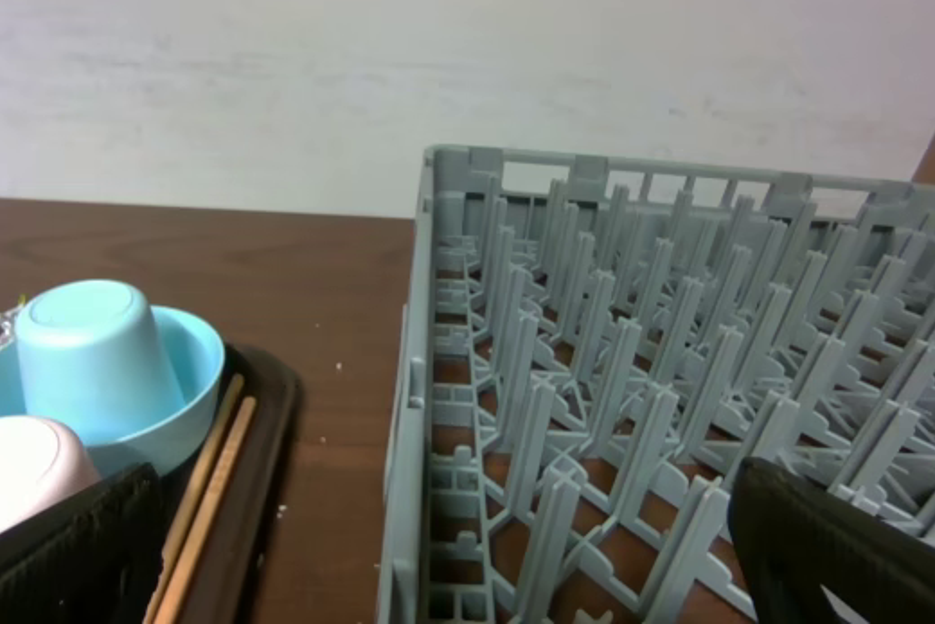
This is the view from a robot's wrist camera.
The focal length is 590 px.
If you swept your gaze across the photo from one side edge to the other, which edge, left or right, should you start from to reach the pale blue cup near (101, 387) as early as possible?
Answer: left
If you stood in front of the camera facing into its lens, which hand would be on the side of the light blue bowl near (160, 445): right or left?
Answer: right
